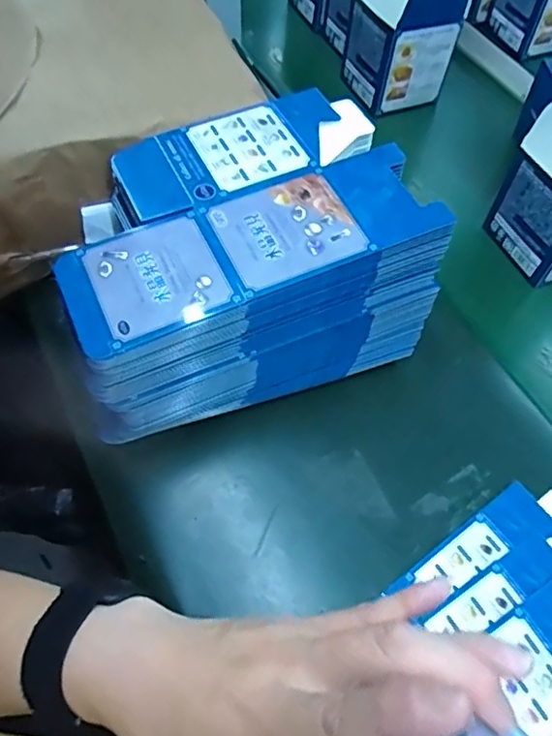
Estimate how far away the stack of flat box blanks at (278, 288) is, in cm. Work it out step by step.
Endpoints: (69, 320), (446, 208)
True size ≈ 28.9 cm
Size in the image = √((446 − 69)² + (320 − 208)²) = 393 px
Focal length ≈ 570 px
Distance from the camera = focal length × true size / size in the image = 570 × 28.9 / 393 = 41.9 cm
